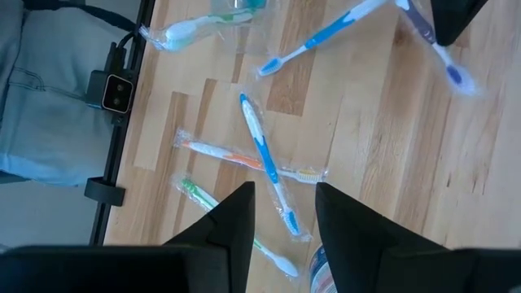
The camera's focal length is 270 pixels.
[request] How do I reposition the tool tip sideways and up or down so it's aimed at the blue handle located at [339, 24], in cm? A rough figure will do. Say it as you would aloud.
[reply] eight centimetres to the right, eight centimetres up
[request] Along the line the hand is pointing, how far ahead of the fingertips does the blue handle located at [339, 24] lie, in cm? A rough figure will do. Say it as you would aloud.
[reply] twenty-five centimetres
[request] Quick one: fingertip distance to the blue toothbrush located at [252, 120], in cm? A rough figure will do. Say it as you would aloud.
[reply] twenty-three centimetres
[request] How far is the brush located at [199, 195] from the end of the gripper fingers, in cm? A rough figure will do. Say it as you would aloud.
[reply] twenty-five centimetres
